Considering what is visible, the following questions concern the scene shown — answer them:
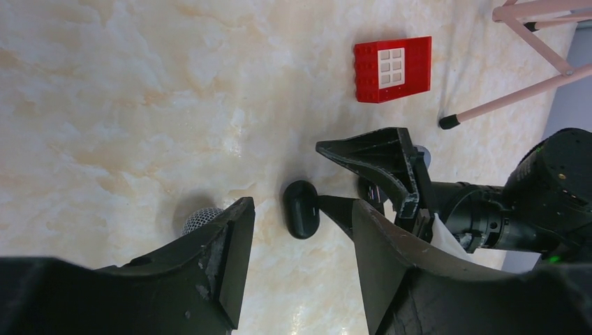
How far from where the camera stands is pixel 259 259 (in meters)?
0.326

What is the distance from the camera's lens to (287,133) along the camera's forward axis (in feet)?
1.020

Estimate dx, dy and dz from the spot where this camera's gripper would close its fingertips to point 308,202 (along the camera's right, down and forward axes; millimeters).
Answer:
(9, 19, 176)

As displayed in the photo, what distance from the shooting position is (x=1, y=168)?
0.192m

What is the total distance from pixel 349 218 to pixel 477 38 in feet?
1.251

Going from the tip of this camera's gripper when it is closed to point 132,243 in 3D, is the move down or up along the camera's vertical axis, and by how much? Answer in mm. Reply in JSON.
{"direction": "down", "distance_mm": 43}

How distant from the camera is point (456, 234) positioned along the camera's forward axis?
25.2cm

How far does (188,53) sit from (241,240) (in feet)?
0.598

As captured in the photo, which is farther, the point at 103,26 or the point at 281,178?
the point at 281,178

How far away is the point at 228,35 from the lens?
25.4 centimetres

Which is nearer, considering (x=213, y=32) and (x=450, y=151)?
(x=213, y=32)

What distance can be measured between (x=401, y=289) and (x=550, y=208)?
0.195 meters

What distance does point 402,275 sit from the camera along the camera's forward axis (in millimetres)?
72

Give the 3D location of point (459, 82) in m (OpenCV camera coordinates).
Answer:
(0.250, -0.134, 0.473)

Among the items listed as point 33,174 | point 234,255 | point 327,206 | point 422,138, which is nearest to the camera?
point 234,255

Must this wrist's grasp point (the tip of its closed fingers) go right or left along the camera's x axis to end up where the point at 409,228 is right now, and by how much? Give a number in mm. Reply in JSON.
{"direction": "right", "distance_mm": 88}

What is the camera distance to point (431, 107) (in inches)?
17.58

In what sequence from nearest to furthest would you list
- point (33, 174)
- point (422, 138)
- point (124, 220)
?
point (33, 174) < point (124, 220) < point (422, 138)

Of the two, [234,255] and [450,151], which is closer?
[234,255]

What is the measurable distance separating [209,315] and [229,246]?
0.96 inches

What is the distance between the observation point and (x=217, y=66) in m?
0.255

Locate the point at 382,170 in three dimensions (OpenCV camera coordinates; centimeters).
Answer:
(6.6, 0.3, 24.4)

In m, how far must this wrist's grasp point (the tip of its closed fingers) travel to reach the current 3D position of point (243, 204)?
0.031

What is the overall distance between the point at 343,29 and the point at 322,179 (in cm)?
16.5

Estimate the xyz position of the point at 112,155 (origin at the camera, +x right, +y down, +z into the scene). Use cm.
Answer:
(-14.2, -0.9, 22.5)

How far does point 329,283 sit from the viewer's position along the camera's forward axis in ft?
1.318

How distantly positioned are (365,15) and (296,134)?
156 mm
